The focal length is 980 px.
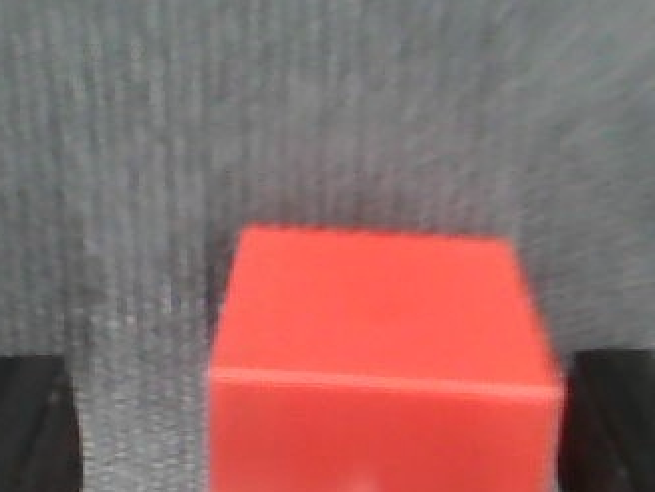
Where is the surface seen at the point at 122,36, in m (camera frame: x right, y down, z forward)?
(-0.023, -0.024, 0.110)

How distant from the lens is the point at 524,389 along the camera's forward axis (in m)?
0.090

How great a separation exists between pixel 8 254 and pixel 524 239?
0.209 ft

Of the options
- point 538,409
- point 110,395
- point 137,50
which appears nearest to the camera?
point 538,409

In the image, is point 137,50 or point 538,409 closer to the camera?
point 538,409

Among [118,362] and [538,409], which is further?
[118,362]

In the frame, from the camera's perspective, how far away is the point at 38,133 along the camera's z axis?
0.116 meters

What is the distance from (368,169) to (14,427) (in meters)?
0.048

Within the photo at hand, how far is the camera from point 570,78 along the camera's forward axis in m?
0.112

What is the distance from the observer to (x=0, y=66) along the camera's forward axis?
0.369 ft

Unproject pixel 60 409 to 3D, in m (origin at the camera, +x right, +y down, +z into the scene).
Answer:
(-0.030, 0.018, 0.111)

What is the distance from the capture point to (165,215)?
120 millimetres

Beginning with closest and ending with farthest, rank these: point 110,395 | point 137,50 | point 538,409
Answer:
1. point 538,409
2. point 137,50
3. point 110,395

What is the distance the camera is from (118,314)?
0.126 m

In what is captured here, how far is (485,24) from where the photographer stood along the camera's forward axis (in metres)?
0.109

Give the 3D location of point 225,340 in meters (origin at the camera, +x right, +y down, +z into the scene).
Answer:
(-0.010, 0.009, 0.096)

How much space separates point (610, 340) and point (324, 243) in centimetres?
3.9

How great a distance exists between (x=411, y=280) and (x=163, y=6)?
0.041 meters

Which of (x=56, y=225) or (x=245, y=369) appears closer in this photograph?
(x=245, y=369)

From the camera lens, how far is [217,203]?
11.9cm

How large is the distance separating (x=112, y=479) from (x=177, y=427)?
13 millimetres

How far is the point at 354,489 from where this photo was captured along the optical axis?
95mm

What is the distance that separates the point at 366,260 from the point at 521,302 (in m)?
0.018
